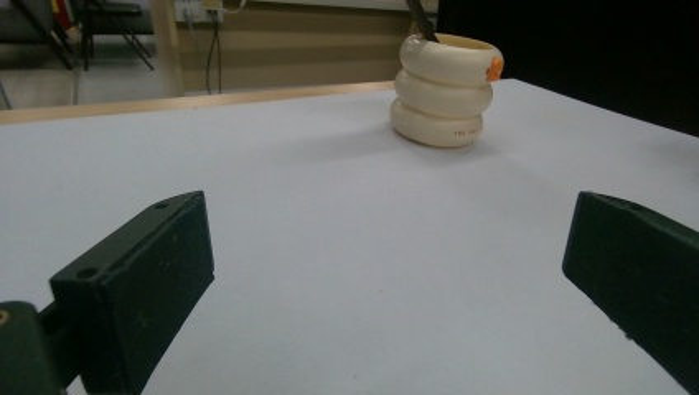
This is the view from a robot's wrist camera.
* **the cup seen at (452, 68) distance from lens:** 0.331 metres.
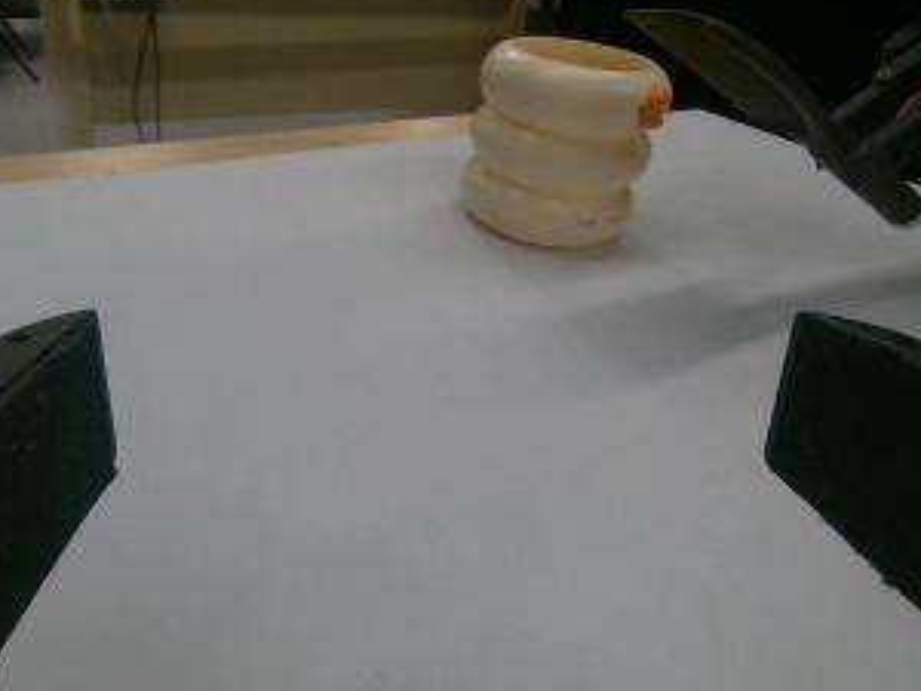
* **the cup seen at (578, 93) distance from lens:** 0.333 metres.
